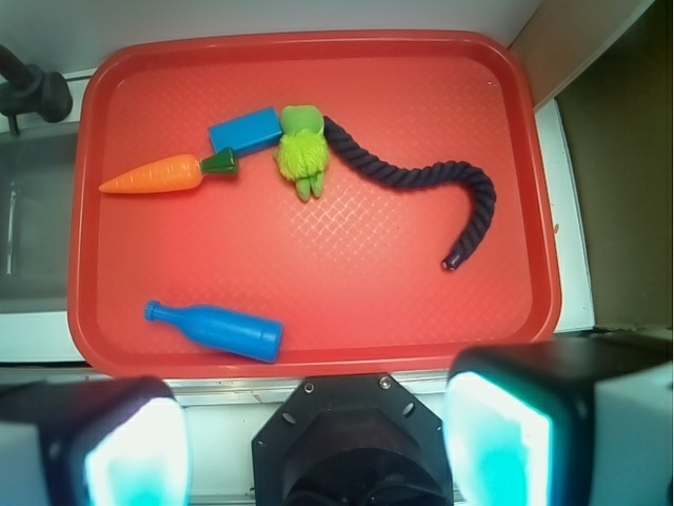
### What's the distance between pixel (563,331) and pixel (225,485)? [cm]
32.5 cm

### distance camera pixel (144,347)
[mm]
288 mm

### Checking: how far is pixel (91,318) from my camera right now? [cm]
28.4 cm

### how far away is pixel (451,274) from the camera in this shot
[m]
0.296 m

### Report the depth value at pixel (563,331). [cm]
30.0 cm

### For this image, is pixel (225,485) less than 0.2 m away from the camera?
No

